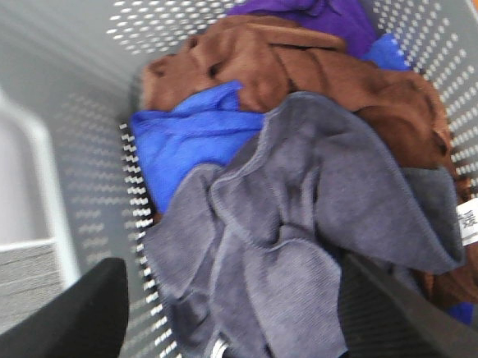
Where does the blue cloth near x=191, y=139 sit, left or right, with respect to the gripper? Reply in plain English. From what I can see, left.
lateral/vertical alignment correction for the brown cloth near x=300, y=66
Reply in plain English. That's 58 millimetres right and 41 millimetres up.
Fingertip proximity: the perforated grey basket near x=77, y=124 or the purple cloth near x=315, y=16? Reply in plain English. It's the perforated grey basket that's closer.
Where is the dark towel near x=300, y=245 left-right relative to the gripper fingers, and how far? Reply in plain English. It comes to 50 millimetres right.
